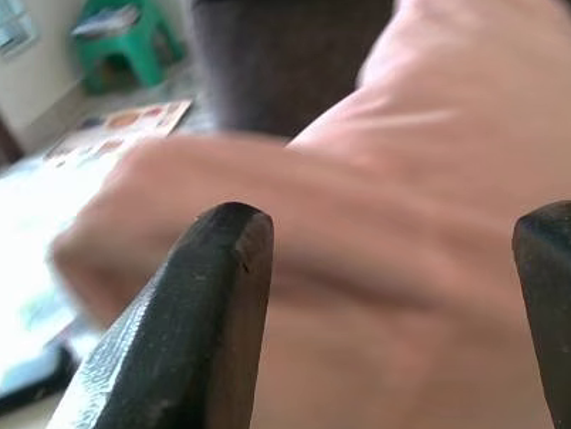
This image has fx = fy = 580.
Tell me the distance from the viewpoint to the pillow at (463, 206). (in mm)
206 millimetres or so.

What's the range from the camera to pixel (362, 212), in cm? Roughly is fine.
About 19 centimetres from the camera.

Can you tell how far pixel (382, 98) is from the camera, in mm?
About 255 millimetres from the camera.

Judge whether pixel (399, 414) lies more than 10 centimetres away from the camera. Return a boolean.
True

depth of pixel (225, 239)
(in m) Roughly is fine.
0.08 metres.

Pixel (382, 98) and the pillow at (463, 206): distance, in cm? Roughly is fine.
About 7 centimetres apart.

